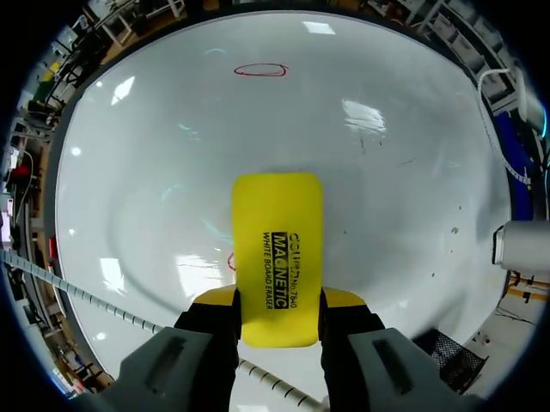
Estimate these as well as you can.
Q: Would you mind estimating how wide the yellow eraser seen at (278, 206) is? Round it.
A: 4 centimetres
